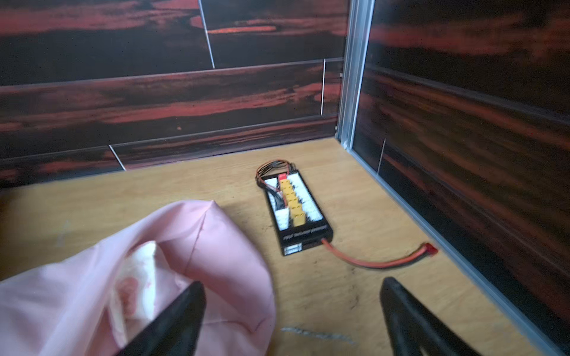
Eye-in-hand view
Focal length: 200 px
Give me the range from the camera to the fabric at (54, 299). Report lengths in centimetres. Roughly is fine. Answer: Approximately 15 centimeters
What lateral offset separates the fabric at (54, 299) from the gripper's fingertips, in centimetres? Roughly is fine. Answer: Left: 18 centimeters
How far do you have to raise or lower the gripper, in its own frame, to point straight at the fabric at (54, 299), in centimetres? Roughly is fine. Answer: Down: 6 centimeters
